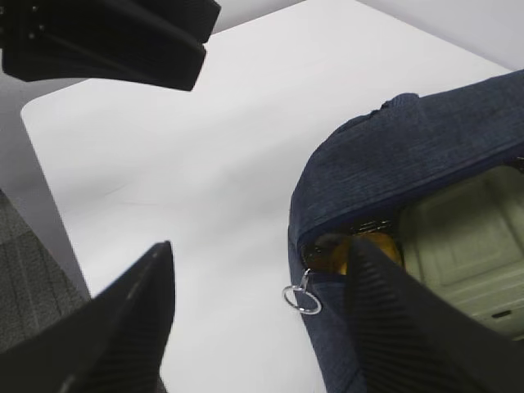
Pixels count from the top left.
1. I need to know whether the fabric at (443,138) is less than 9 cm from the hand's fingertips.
no
